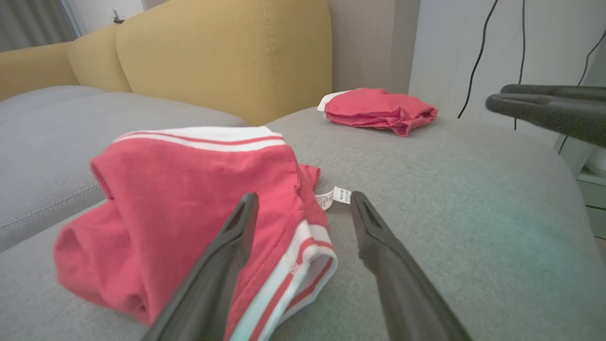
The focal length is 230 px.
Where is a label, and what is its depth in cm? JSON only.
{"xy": [339, 194], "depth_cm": 20.1}
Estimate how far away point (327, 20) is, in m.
0.673
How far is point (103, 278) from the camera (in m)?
0.102
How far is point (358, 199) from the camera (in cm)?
10.1
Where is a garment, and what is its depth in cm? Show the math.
Pixel: (365, 107)
Edges: (322, 98), (433, 120)
Apparent size = √((433 − 322)² + (120 − 98)²) = 113 px
True size ≈ 18.1 cm
Distance from the camera = focal length × true size / apparent size = 230 × 18.1 / 113 = 36.8 cm
